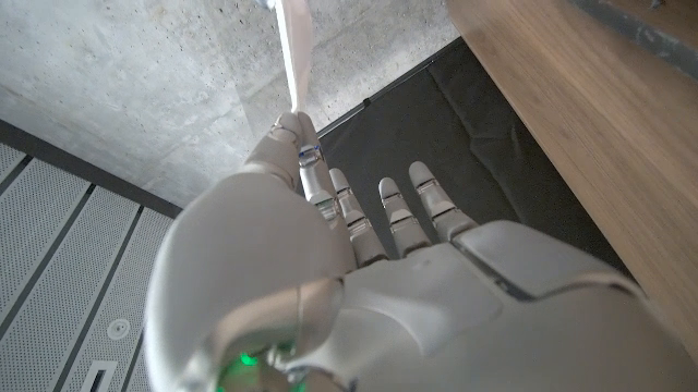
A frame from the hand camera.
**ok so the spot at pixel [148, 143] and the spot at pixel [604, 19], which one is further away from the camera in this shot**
the spot at pixel [148, 143]

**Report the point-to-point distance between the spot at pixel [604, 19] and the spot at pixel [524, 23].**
16.2 centimeters

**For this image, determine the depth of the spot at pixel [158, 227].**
119.1 centimeters

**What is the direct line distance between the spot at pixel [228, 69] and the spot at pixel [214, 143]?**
32.1 centimeters

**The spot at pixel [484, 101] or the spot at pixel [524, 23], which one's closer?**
the spot at pixel [524, 23]

